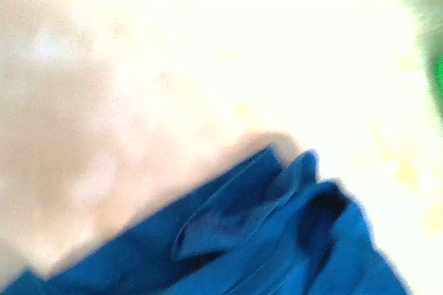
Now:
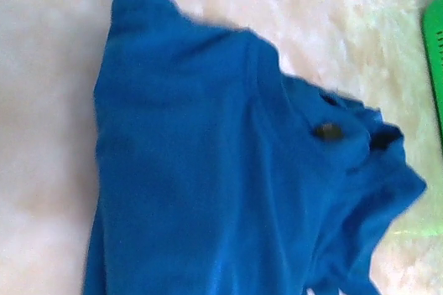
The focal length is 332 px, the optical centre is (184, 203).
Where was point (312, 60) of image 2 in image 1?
hidden
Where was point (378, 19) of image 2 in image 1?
[374, 99]
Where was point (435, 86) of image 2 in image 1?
out of view
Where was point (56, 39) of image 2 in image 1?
out of view
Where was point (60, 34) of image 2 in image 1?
out of view
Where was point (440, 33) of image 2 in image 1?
out of view
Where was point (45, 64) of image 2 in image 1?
out of view
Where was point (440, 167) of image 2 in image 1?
out of view
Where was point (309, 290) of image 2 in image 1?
out of view
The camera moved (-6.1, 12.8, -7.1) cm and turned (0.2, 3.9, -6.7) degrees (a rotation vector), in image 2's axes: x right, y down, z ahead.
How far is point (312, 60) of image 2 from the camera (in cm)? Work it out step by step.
In image 1: hidden, so can't triangulate
Estimated depth ~ 27.4 cm
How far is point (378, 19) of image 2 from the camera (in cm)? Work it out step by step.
In image 1: (374, 99)
Lens distortion: small
With the camera's turn undone = (374, 99) rotated by (-0.2, -3.9, 6.7) degrees = (355, 125)
Disparity in y = 125 - 19 = 106 px
Pixels from centre = 125 - 203 = -78 px
Depth = (focal length * move down - pixels from centre * move ahead) / disparity = (332 * 12.8 - (-78) * (-7.1)) / 106 = (4249.6 - 553.8) / 106 = 3695.8 / 106 = 34.9 cm
